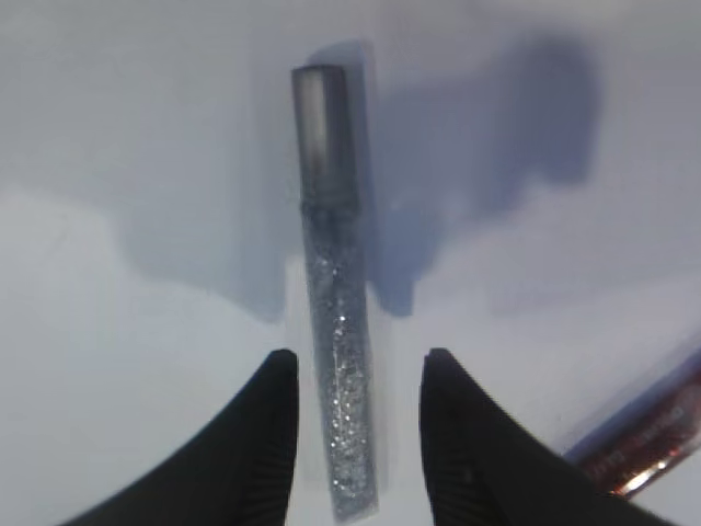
**Which is nearer in depth, the spot at pixel x=190, y=44 or the spot at pixel x=125, y=510?**
spot at pixel x=125, y=510

**How far does the spot at pixel x=429, y=316 lie from the point of view of this shot? (in cm)**
14.6

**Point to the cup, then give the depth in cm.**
no cup in this image

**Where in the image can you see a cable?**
cable not found

**What's the distance to the silver glitter glue stick from the camera position? (in cm)**
13.9

